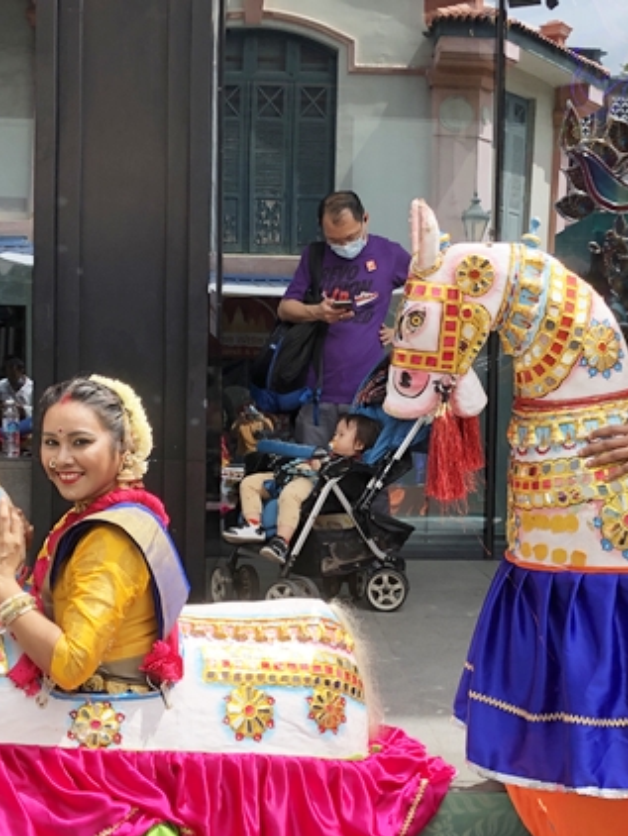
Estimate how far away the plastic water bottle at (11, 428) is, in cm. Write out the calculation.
Edges: (9, 398), (11, 458)
Actual size ≈ 32.4 cm
Size in the image = sqrt((11 - 9)^2 + (458 - 398)^2) = 60 px
Focal length ≈ 1410 px
Depth = focal length * actual size / size in the image = 1410 * 32.4 / 60 = 761.4 cm
